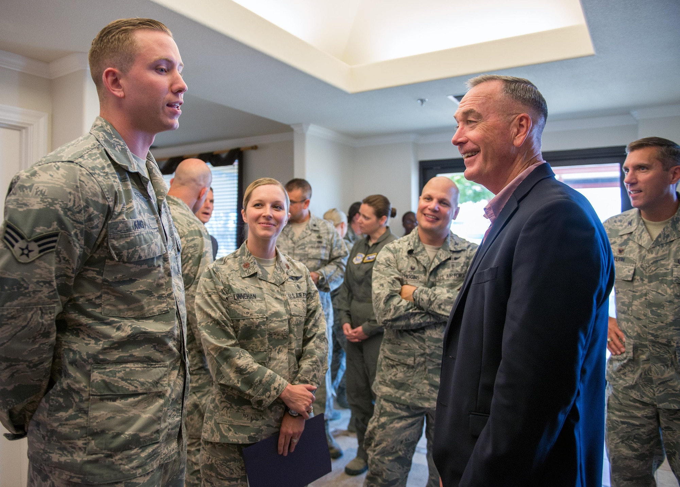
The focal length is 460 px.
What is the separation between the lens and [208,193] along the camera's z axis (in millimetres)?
3328

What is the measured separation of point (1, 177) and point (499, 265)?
3.20m

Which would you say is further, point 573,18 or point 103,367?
point 573,18

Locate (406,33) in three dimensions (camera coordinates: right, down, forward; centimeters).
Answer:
(60, -190, 413)

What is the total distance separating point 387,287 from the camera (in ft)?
7.45

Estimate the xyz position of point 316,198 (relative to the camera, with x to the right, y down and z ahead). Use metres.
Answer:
(-0.28, -0.55, 5.58)

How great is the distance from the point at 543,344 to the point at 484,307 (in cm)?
17

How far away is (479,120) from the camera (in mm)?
1229

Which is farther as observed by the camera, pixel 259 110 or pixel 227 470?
pixel 259 110

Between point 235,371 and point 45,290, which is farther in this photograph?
point 235,371

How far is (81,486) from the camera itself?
1.07 m

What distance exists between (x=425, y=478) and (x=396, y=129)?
4.04m

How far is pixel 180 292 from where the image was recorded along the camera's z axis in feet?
4.24

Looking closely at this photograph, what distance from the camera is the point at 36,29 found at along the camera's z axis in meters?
2.68

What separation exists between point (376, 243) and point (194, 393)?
5.38ft

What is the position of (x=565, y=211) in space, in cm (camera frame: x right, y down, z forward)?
(47, -7, 95)

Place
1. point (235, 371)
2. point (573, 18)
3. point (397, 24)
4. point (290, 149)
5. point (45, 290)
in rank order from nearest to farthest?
point (45, 290) → point (235, 371) → point (573, 18) → point (397, 24) → point (290, 149)

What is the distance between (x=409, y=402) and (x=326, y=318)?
1.38m

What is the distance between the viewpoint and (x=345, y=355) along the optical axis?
160 inches

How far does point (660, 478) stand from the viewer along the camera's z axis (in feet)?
9.64

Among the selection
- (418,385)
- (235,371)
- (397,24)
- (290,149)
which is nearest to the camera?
(235,371)

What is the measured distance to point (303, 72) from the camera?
3.50 m

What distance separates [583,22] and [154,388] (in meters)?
3.70
